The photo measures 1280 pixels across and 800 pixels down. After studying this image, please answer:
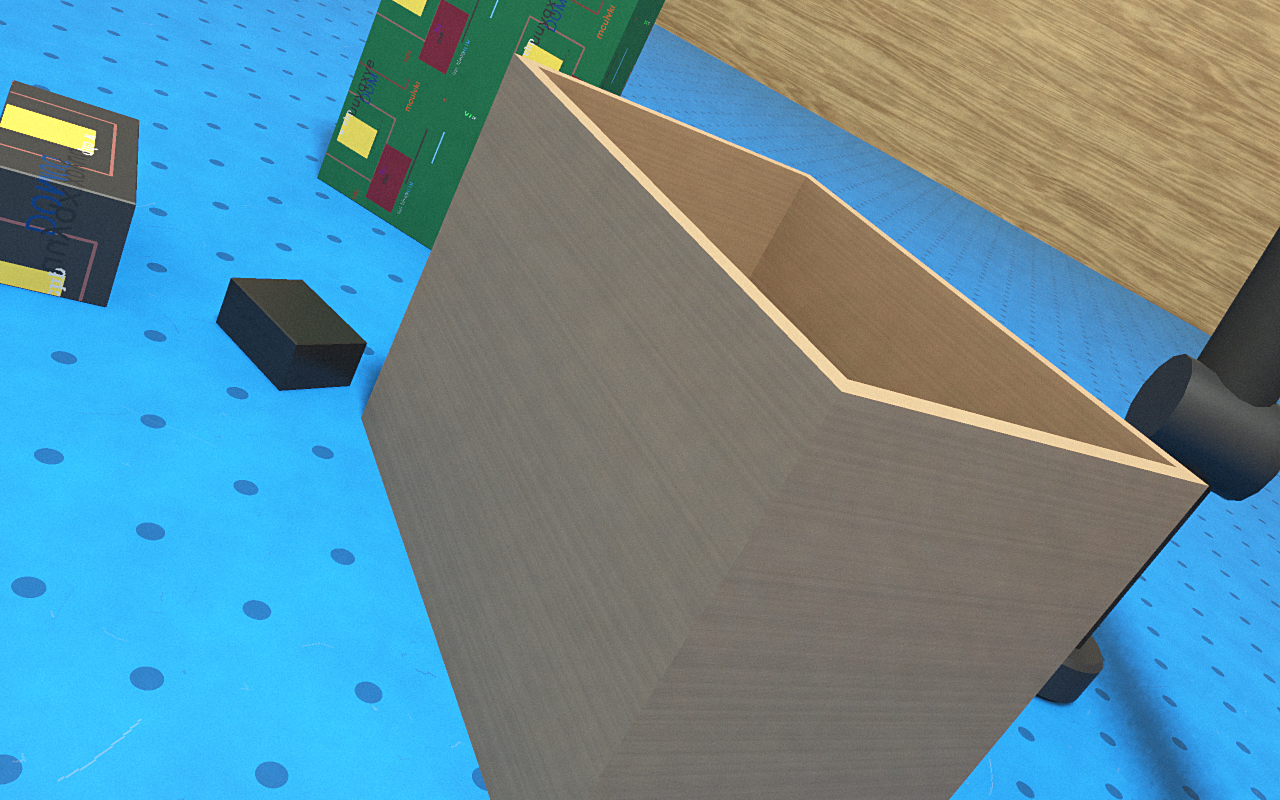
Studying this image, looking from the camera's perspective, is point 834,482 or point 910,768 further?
point 910,768

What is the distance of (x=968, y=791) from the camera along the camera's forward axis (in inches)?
21.80

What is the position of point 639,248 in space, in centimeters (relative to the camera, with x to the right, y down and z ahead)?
(0.0, -5.6, 38.4)

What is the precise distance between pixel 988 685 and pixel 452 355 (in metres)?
0.281

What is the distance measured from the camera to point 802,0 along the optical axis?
11.611ft

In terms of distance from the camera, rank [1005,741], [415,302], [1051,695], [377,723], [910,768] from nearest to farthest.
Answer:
[377,723]
[910,768]
[415,302]
[1005,741]
[1051,695]

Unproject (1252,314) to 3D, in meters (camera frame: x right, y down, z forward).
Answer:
(0.363, -0.051, 0.619)

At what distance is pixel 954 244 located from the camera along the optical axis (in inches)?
93.85

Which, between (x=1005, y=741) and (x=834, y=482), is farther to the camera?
(x=1005, y=741)

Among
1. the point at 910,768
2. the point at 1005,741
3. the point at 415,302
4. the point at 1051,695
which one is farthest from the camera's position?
the point at 1051,695

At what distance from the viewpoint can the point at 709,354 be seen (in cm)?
33.8

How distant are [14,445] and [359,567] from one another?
154 mm

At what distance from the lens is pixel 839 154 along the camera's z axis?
287.3 centimetres

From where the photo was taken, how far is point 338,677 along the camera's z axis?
419 mm

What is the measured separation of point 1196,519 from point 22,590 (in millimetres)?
1263

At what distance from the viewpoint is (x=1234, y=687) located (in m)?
0.856

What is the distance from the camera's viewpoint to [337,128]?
862mm

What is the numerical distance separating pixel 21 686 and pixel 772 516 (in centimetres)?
25.8

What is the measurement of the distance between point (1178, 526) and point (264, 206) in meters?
0.667

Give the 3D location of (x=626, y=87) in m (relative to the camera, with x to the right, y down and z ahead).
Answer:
(-0.027, -0.634, 2.119)

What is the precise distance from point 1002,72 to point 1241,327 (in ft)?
10.014

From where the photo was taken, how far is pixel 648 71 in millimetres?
2498
